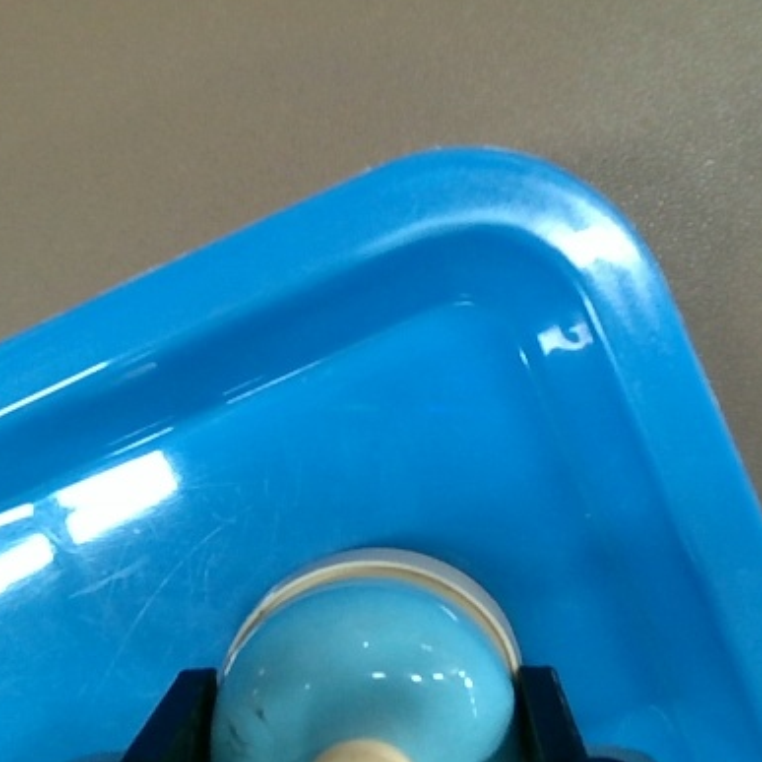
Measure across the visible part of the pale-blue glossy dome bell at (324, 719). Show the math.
Actual span ≈ 5.4 cm
Opposite edges: (213, 719), (514, 719)
Span in the image = 514 − 213 = 301 px
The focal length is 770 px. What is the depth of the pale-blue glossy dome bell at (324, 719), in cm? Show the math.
Depth = focal length × actual span ÷ span in the image = 770 × 5.4 ÷ 301 = 13.8 cm
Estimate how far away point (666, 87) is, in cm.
15.8
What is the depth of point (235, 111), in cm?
16.5
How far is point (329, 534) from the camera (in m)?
0.164
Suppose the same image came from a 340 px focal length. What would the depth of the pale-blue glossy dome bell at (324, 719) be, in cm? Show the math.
Depth = focal length × actual span ÷ span in the image = 340 × 5.4 ÷ 301 = 6.1 cm
